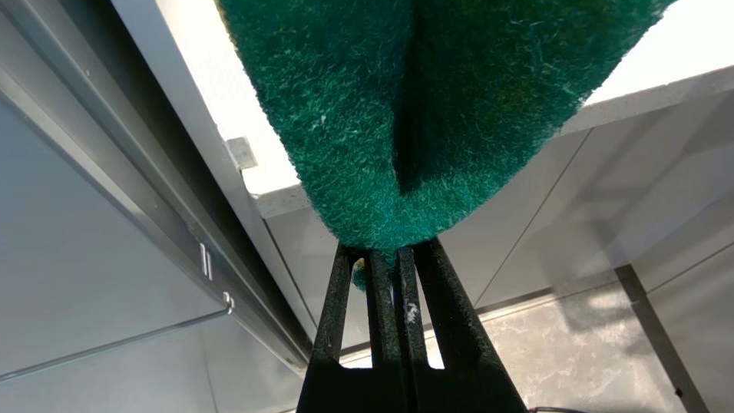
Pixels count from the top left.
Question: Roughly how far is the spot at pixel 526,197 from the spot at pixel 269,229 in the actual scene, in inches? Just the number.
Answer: 13

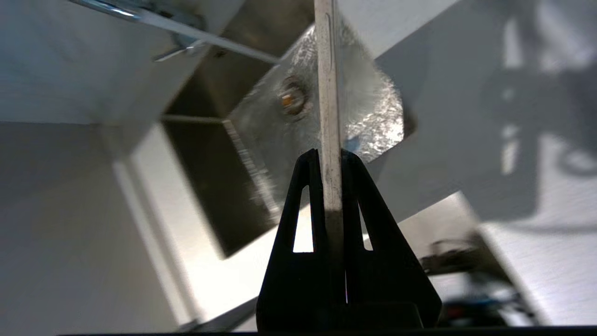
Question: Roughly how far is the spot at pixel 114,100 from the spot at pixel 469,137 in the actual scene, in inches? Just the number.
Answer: 37

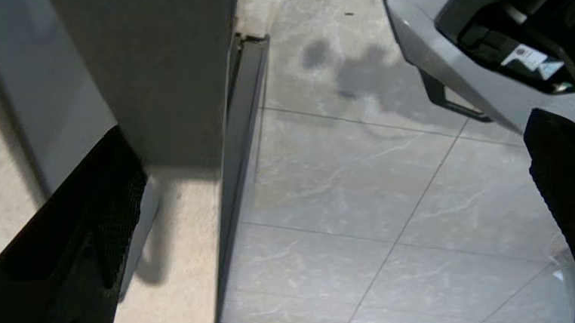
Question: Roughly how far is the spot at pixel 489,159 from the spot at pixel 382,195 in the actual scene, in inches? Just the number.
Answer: 14

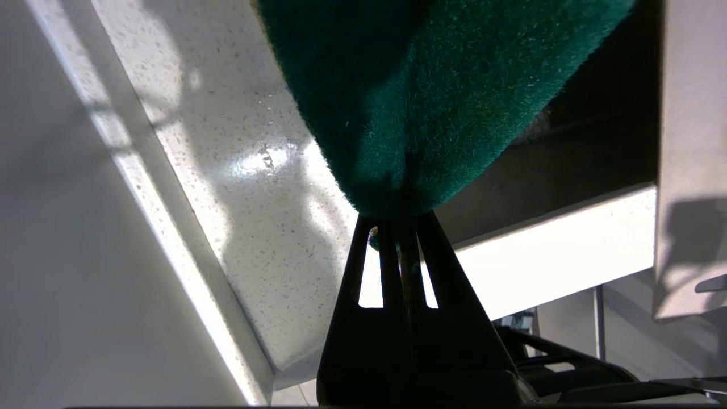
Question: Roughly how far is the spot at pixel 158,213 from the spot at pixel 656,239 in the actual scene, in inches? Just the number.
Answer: 20

